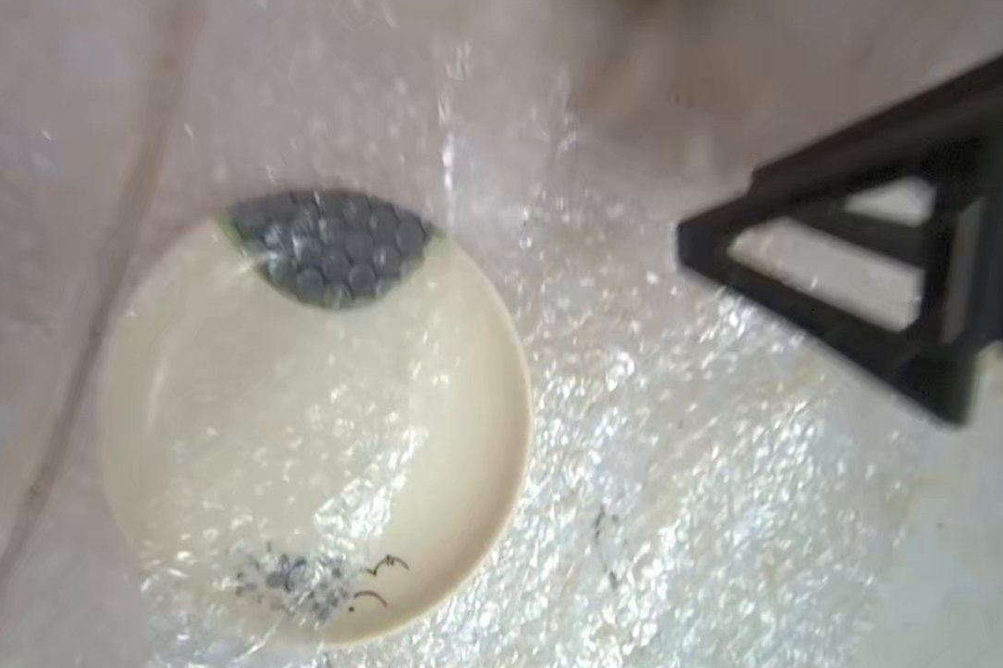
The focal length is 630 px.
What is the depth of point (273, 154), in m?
0.234
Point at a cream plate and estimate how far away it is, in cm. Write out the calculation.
Pixel: (315, 428)
Edge pixels: (251, 633), (376, 196)
Size in the image = √((376 - 251)² + (633 - 196)²) = 455 px
Actual size ≈ 16.1 cm
Depth = focal length · actual size / size in the image = 630 · 16.1 / 455 = 22.3 cm
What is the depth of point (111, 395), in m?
0.229
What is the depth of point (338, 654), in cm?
23.9
